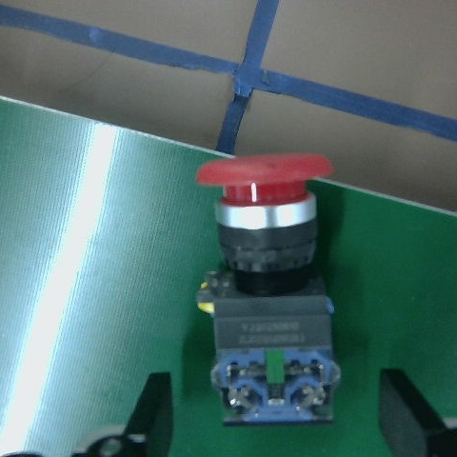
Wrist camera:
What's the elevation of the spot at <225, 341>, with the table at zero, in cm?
About 1.9 cm
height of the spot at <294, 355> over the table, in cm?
About 1.9 cm
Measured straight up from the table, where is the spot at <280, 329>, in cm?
About 1.9 cm
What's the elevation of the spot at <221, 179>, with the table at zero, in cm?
About 1.9 cm
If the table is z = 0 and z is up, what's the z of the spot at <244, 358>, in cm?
About 1.8 cm
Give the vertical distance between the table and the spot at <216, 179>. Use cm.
About 1.8 cm
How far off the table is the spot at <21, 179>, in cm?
About 0.0 cm
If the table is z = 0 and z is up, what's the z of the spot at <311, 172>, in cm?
About 1.7 cm
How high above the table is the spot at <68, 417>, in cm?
About 0.0 cm
